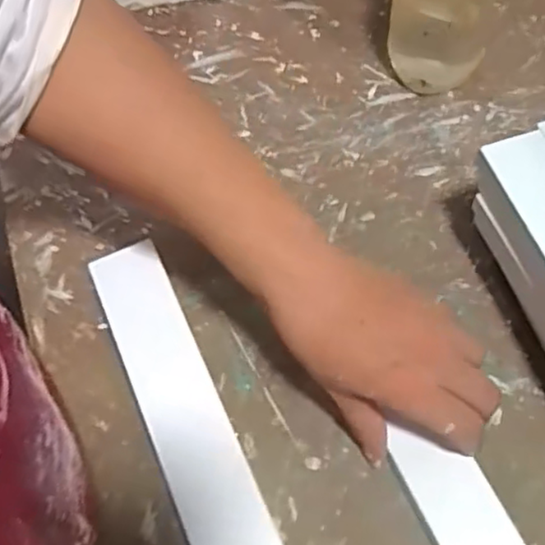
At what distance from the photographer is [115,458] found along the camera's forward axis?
0.40 m

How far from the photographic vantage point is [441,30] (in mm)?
466

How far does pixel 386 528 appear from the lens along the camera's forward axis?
1.211 ft

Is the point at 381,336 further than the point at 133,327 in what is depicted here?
No

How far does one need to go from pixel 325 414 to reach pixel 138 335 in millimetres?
119

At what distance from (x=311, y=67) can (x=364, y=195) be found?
134 millimetres

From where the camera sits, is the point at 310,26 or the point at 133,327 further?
the point at 310,26

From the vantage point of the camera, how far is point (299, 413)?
1.315ft

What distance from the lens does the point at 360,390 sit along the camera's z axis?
0.33 m

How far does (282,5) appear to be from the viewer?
1.880ft

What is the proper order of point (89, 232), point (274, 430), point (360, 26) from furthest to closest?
point (360, 26)
point (89, 232)
point (274, 430)

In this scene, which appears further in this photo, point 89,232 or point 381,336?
point 89,232

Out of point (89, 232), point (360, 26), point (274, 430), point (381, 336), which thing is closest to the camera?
point (381, 336)

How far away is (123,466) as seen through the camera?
1.297ft

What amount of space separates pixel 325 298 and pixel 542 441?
169mm

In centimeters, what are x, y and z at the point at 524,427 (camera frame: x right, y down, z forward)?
(15.1, 9.1, 38.6)

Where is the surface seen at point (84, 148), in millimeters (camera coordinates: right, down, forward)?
(-87, -60, 320)

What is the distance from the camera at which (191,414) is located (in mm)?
373

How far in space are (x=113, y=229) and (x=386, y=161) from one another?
20.2 cm

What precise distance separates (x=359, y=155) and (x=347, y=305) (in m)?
0.20

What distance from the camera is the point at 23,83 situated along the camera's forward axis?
0.30 metres

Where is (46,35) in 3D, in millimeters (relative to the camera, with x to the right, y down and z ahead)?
(-96, -104, 292)

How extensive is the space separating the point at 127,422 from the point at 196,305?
3.17 inches
